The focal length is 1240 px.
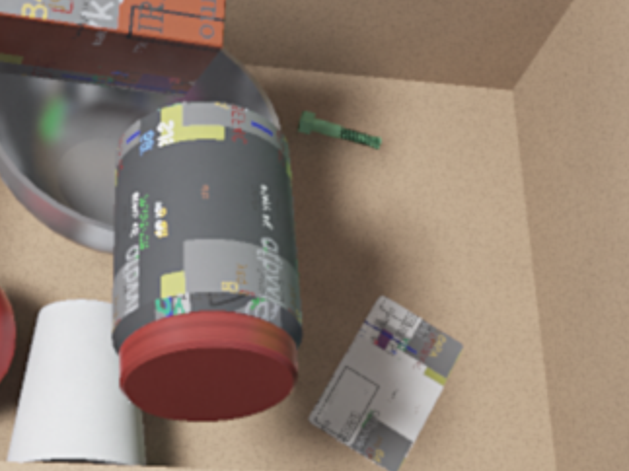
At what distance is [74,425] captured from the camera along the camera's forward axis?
0.556 meters

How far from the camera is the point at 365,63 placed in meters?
0.737

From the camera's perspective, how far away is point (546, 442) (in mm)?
673

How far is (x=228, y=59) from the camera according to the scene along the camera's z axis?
0.627 meters

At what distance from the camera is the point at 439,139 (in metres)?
0.742

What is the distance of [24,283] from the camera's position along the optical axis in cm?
64.7

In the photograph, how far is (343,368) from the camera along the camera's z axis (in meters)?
0.665

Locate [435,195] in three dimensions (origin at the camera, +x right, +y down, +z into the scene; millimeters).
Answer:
(70, -23, 725)

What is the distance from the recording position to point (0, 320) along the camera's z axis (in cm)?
57.2

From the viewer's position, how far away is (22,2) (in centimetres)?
49.5
